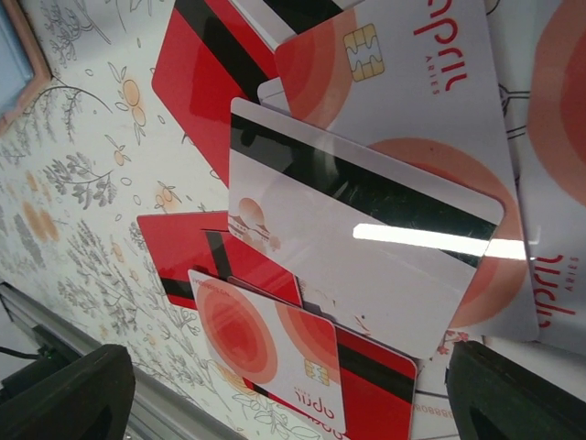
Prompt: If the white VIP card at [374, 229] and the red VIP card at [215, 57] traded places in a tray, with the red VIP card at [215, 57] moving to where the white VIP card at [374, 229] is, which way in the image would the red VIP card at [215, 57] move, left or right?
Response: Right

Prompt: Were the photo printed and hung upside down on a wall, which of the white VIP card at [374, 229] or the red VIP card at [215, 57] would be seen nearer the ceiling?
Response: The white VIP card

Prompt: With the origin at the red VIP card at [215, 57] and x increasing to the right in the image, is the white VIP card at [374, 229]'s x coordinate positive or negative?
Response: Positive

